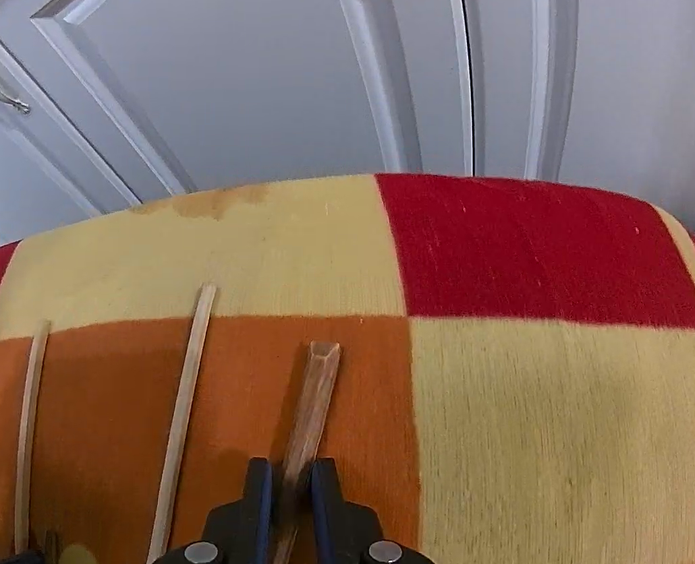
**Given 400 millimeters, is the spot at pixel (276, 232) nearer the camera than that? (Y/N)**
Y

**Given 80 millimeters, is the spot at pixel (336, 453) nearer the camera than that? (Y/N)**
N

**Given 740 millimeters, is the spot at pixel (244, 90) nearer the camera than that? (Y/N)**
Y

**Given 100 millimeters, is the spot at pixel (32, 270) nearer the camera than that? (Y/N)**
N

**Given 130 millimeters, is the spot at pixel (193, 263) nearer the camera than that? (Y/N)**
N

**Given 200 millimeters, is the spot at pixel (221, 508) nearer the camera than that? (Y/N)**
Y

